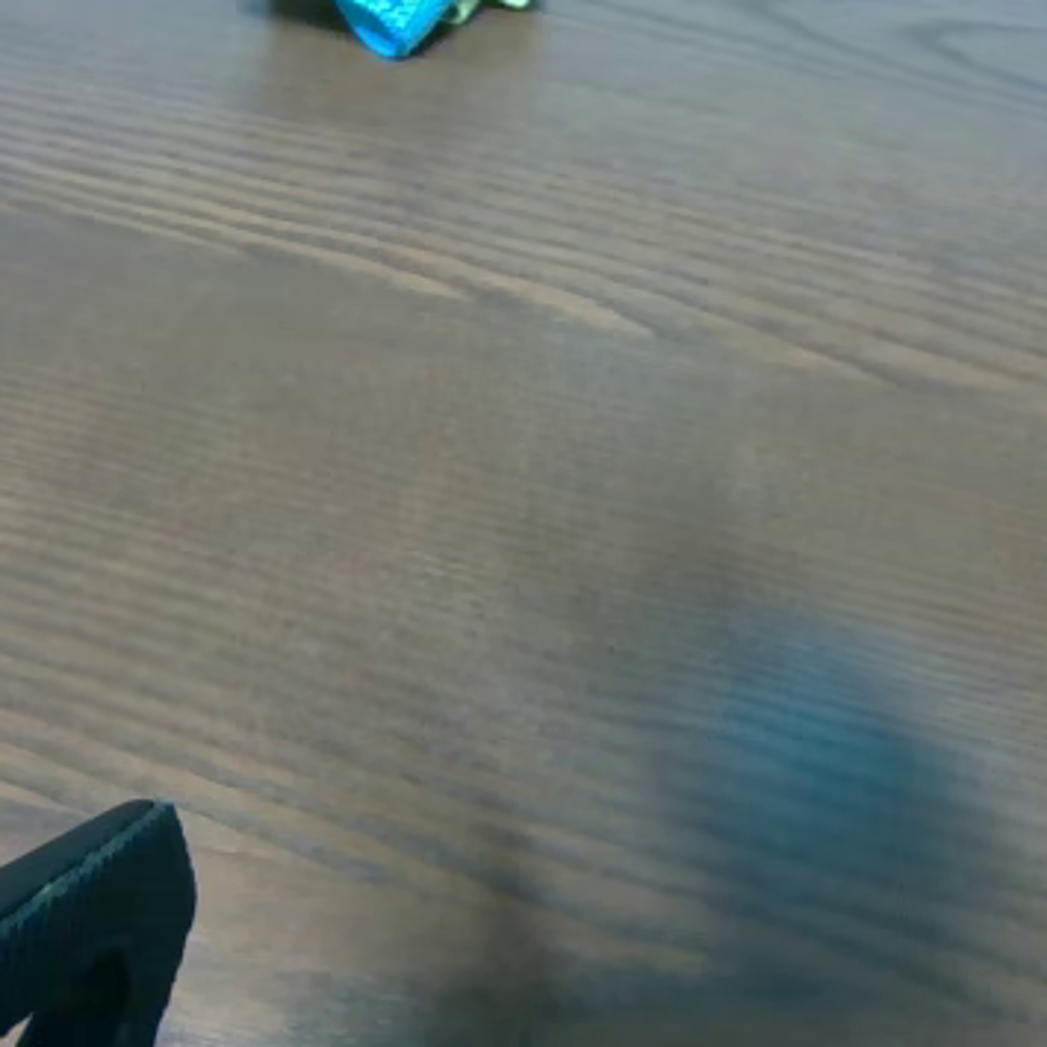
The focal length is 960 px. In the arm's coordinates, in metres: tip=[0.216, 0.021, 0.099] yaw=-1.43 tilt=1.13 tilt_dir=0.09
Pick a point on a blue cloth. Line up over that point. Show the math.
Blue cloth: pixel (393, 39)
Going straight down, the gripper lands: below the image
Gap right in the image ≈ -0.083 m
Gap up in the image ≈ 0.350 m
Image right, in the arm's axes = (cos(yaw), sin(yaw)) = (cos(-1.43), sin(-1.43)) = (0.140, -0.990)
Image up, in the arm's axes = (-sin(yaw), cos(yaw)) = (0.990, 0.140)
Move = gap right · image right + gap up · image up = -0.083 · (0.140, -0.990) + 0.350 · (0.990, 0.140) = (0.335, 0.131) m
Target = tip + move = (0.216, 0.021) + (0.335, 0.131) = (0.551, 0.152) m
Length of the move = √(0.335² + 0.131²) = 0.360 m
Lined up already (within 0.02 m)? 0.360 ≥ 0.02, so no
